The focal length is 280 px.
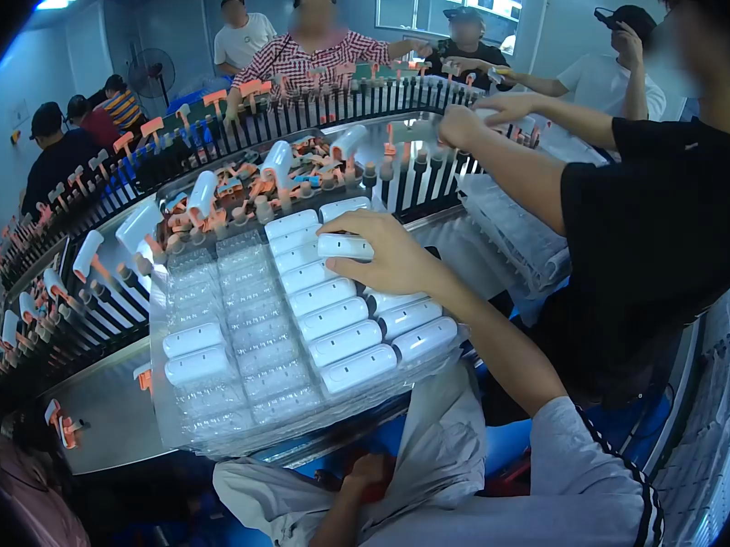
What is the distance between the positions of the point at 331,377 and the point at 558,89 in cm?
141.9

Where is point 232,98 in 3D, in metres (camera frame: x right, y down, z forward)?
(-0.474, -0.621, 0.772)

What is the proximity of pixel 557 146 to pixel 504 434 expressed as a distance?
115.6cm

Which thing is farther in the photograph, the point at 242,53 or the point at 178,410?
the point at 242,53

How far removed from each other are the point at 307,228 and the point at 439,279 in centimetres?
18.2

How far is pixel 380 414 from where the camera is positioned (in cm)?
117.6

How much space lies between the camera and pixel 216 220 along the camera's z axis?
1.228ft

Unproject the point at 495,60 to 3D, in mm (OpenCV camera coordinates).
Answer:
(720, -1211, 1113)

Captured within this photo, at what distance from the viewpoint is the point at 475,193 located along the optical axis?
571 mm

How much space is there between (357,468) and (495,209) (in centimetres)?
65.6

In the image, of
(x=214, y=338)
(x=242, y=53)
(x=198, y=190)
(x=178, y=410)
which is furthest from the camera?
(x=242, y=53)

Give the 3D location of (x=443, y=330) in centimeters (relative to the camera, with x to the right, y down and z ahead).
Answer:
(8.5, 6.3, 29.5)

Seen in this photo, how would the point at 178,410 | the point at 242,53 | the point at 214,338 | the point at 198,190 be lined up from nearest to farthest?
the point at 178,410, the point at 214,338, the point at 198,190, the point at 242,53

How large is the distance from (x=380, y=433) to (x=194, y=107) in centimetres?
146.3

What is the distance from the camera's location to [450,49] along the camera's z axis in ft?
3.862

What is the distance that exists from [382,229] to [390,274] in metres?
0.048

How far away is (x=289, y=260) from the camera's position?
337 mm

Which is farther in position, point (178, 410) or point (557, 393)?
point (557, 393)

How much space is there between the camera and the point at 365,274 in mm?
299

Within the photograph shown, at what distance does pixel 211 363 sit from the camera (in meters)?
0.240

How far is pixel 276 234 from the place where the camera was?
14.26 inches

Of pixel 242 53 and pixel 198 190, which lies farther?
pixel 242 53

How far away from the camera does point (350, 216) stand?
31.8 centimetres
